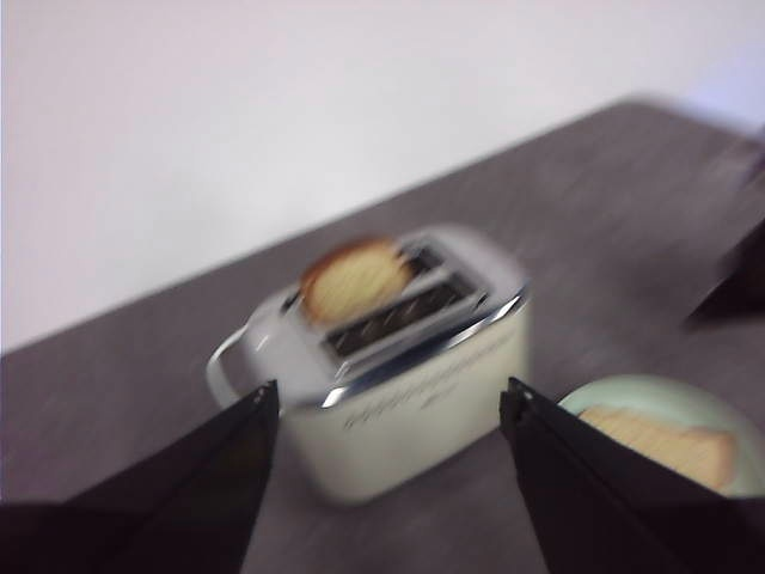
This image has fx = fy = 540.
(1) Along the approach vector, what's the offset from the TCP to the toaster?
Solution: 0.268 m
